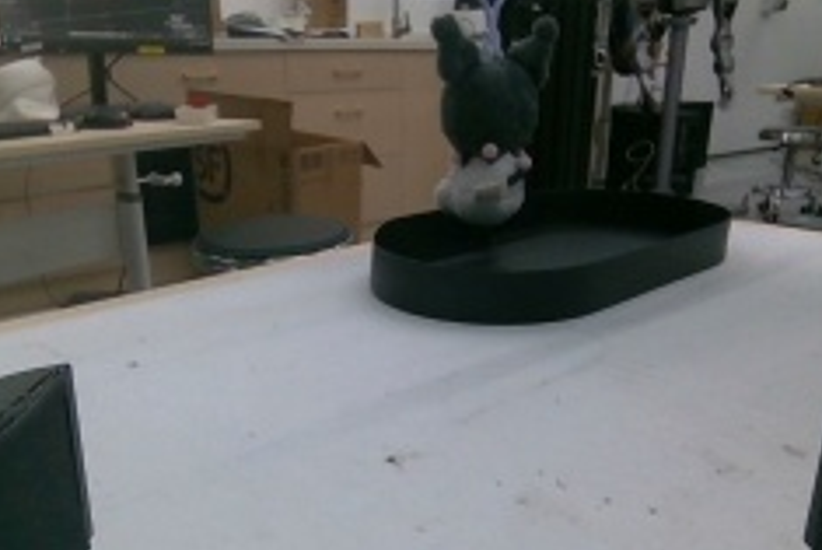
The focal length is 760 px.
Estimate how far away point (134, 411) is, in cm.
31.6
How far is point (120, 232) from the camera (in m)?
2.031
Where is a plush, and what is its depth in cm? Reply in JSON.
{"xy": [491, 78], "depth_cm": 46.7}
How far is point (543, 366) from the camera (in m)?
0.354
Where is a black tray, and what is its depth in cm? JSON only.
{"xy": [557, 275], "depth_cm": 40.0}
